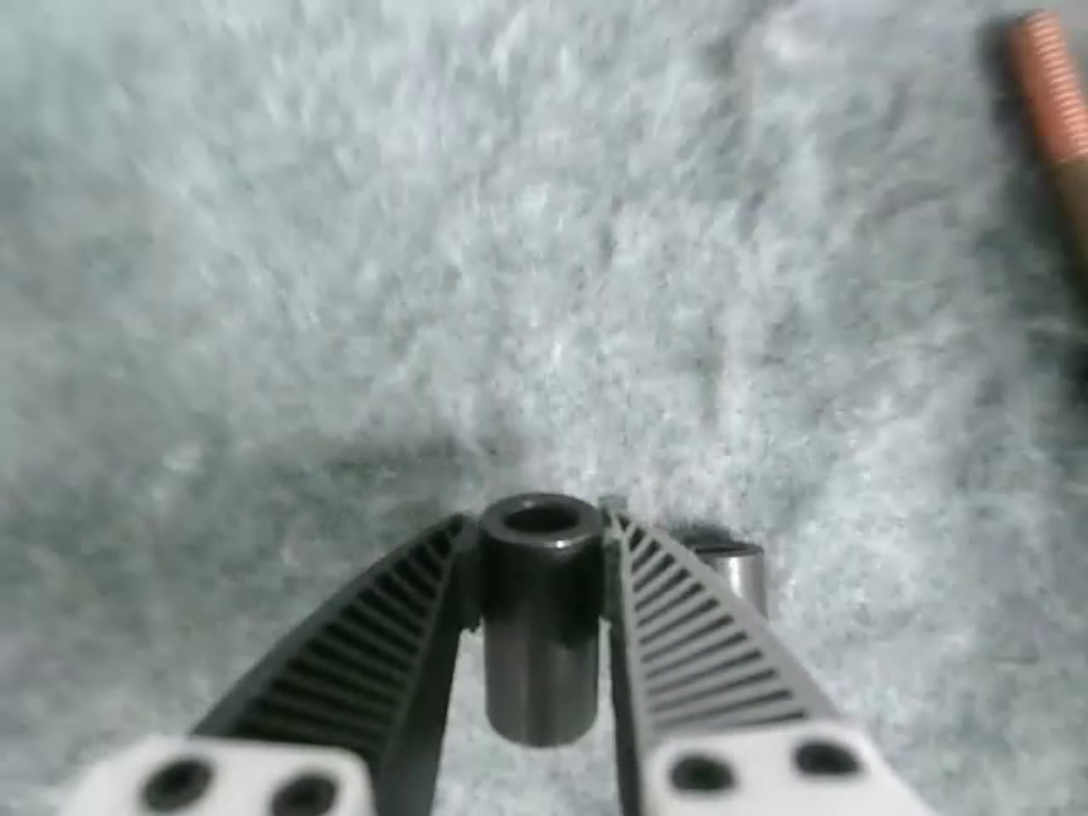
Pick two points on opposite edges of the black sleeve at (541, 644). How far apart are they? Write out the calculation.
Actual span ≈ 4.0 cm
Edges: (541, 493), (541, 747)
Span in pixels = 747 − 493 = 254 px
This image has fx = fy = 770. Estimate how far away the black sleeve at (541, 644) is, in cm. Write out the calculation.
Depth = focal length × actual span / span in pixels = 770 × 4.0 / 254 = 12.1 cm
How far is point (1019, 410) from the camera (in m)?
0.142
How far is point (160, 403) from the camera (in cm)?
15.7
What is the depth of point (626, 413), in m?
0.149
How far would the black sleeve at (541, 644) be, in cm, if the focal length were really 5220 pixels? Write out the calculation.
Depth = focal length × actual span / span in pixels = 5220 × 4.0 / 254 = 82.2 cm
